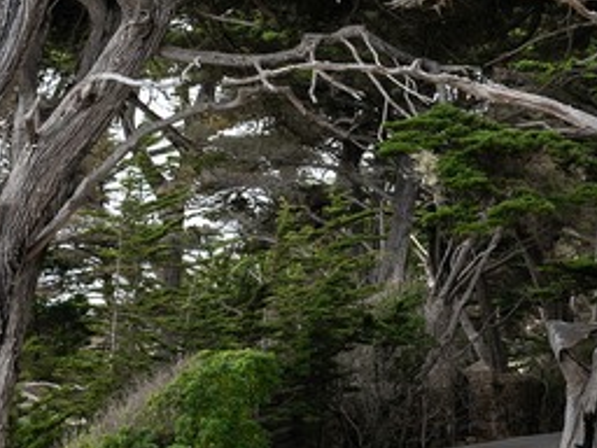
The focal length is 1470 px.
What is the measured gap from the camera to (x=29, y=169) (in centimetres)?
2502

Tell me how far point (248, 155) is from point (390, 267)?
7.91 m

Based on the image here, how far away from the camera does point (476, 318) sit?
190ft

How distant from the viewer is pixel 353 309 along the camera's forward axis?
42588 mm

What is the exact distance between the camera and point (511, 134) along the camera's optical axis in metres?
30.3

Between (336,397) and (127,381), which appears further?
(336,397)

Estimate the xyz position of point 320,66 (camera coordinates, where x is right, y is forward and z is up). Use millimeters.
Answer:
(352, 24504, 2572)

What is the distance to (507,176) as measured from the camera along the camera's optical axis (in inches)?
1298

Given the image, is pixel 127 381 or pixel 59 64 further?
pixel 127 381

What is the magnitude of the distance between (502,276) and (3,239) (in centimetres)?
3279

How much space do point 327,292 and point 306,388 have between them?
279 cm

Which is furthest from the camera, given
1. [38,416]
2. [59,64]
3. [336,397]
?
[336,397]

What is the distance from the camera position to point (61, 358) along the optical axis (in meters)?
37.6

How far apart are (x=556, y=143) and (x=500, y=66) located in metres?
2.07

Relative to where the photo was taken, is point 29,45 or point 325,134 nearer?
point 29,45

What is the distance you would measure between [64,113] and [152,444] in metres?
9.53

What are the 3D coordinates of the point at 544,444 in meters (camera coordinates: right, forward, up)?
(8.28, 49.71, -7.43)

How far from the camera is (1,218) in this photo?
24633 millimetres

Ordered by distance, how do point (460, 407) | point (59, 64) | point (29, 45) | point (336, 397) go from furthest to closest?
point (460, 407) > point (336, 397) > point (59, 64) > point (29, 45)

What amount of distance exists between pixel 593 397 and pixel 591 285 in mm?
3886

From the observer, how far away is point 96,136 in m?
25.7

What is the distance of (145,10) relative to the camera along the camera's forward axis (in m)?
25.7

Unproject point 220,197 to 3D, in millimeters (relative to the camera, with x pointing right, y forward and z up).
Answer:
(-2558, 48162, 865)
